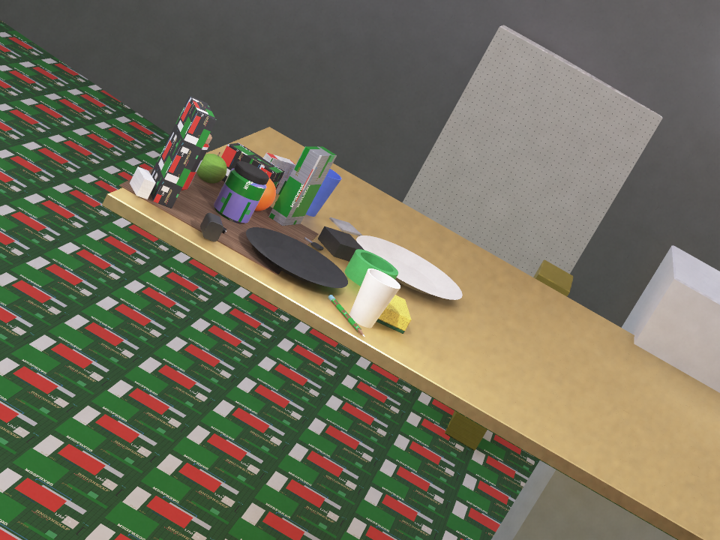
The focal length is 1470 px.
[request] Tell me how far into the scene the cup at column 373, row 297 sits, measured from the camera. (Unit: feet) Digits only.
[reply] 8.9
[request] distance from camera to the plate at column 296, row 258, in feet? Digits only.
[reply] 9.5
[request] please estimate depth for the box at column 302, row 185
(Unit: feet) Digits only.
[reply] 10.0
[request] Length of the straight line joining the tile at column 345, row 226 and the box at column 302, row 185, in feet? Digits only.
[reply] 0.9
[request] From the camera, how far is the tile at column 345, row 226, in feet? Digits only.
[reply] 10.9
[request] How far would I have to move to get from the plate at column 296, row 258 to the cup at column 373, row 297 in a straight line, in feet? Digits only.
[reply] 0.8
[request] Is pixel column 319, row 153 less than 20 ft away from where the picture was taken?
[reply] Yes.
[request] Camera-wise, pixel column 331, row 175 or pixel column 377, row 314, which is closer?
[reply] pixel column 377, row 314
